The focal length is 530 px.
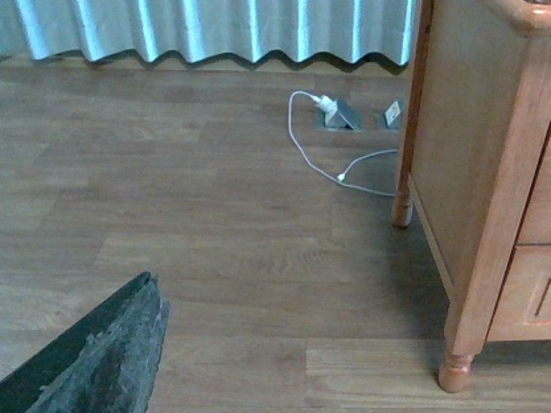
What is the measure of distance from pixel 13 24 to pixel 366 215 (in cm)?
123.2

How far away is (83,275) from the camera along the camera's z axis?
90.0 cm

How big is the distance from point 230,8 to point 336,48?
0.334 m

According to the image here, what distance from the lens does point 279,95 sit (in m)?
1.461

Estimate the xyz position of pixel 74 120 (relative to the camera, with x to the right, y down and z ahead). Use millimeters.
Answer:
(-498, -215, 1354)

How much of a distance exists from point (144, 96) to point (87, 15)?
311 mm

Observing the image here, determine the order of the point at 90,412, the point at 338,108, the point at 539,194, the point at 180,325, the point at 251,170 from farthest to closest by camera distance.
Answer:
the point at 338,108, the point at 251,170, the point at 180,325, the point at 539,194, the point at 90,412

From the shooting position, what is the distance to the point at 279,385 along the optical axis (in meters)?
0.711

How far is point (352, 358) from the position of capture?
2.426 feet

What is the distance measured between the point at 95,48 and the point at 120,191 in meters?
0.712

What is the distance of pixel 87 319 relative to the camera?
0.281 ft

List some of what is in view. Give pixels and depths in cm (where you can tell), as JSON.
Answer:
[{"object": "thin white cord", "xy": [308, 161]}, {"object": "wood floor", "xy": [99, 194], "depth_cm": 108.9}]

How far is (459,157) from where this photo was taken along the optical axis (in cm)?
58.9

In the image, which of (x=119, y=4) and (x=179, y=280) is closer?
(x=179, y=280)

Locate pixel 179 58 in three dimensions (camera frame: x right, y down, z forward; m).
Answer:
(-0.300, -0.466, 1.674)

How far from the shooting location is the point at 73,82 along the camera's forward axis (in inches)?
61.42

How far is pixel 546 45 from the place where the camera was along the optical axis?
390 millimetres

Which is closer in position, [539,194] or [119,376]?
[119,376]
